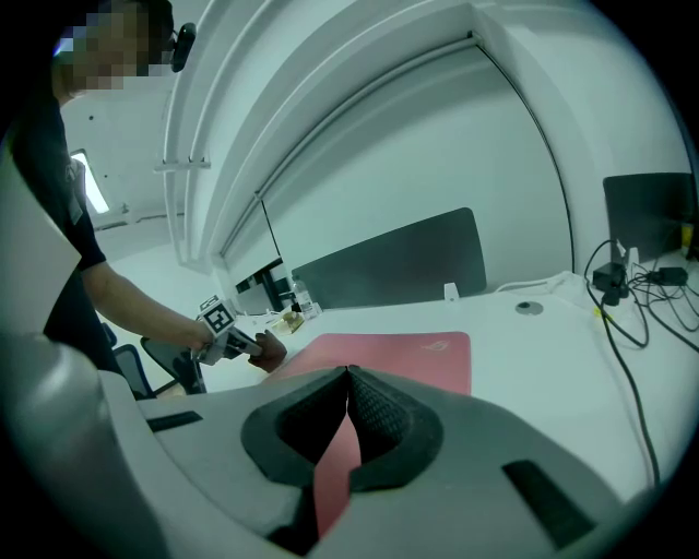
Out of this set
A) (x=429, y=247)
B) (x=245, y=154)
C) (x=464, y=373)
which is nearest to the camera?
(x=464, y=373)

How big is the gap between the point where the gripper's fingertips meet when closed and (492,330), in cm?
34.0

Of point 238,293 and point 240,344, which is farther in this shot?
point 238,293

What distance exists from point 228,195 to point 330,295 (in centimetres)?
143.5

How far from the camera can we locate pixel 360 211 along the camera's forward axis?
0.81 meters

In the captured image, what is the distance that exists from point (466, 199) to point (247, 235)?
1.94 metres

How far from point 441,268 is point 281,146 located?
1168mm

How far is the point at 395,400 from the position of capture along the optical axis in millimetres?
65

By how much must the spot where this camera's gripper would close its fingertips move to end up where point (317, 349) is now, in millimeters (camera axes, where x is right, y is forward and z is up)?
(-87, 355, -143)

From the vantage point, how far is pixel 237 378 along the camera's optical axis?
415 mm

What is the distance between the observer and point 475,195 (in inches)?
19.95

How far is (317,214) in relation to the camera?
0.98 meters

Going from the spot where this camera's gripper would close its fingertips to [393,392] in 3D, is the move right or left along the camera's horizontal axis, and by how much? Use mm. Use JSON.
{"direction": "right", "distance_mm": 29}

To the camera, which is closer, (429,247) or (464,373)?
(464,373)

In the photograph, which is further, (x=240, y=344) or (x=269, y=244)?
(x=269, y=244)

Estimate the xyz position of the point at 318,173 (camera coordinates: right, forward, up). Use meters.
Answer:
(-0.185, 0.872, 0.660)

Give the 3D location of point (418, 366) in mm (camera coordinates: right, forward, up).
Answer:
(127, 270, -151)

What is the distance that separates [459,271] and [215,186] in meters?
1.86

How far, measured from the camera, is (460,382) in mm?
199

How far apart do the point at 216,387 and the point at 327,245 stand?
2.939 feet

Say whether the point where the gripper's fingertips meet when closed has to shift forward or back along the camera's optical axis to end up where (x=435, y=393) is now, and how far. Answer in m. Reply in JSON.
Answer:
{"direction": "back", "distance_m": 0.038}

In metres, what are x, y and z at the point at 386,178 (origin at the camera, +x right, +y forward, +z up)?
(0.170, 0.682, 0.487)

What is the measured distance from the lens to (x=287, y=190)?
1061 millimetres

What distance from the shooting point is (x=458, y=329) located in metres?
0.32

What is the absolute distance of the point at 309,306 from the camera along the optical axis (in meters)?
0.76

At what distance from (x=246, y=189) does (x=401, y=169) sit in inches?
49.53

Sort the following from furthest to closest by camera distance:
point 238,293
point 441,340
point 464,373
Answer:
point 238,293 > point 441,340 > point 464,373
